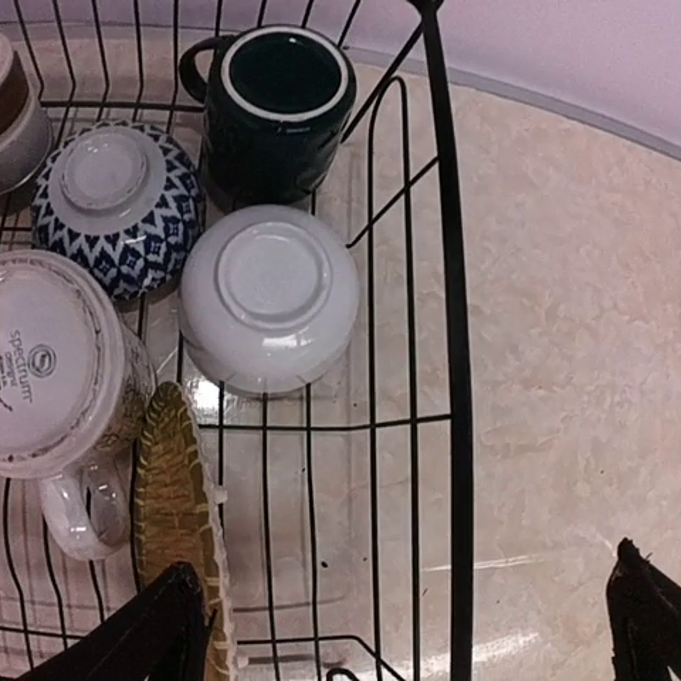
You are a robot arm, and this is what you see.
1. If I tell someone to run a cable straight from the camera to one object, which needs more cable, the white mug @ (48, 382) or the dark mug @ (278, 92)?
The dark mug.
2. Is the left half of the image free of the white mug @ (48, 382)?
No.
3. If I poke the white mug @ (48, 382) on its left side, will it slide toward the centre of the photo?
Yes.
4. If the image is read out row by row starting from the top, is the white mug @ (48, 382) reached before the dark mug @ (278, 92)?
No.
